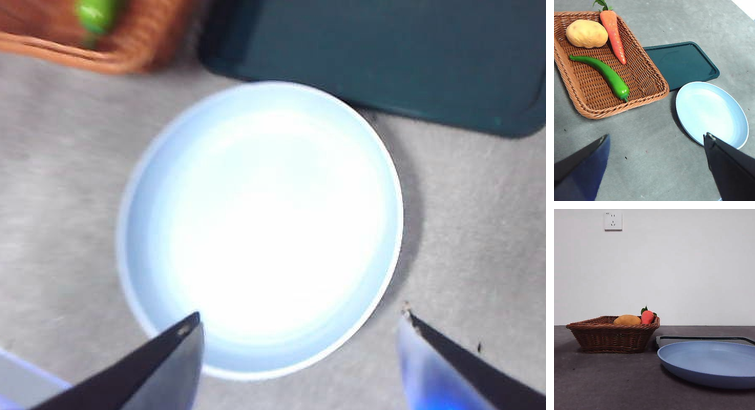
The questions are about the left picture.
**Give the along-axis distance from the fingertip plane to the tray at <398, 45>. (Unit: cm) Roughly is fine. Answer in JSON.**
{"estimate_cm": 25}

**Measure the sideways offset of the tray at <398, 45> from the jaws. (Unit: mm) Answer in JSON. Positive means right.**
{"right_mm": 67}

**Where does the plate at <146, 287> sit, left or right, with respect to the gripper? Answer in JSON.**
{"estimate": "left"}

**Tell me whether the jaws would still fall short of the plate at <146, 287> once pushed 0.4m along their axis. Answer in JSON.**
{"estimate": false}

